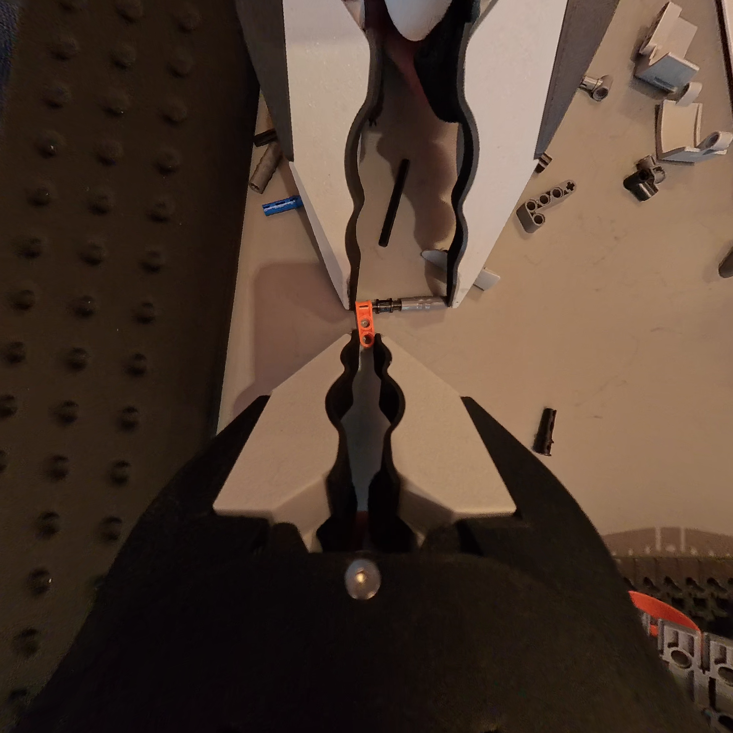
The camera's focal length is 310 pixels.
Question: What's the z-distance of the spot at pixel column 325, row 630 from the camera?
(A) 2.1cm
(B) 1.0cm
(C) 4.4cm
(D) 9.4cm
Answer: C

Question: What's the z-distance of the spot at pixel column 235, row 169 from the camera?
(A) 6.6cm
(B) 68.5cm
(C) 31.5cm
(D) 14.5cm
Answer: D

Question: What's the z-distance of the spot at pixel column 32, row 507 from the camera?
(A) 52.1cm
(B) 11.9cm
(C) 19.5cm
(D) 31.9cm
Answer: B

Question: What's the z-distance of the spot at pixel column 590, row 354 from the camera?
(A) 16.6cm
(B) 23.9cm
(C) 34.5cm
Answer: A

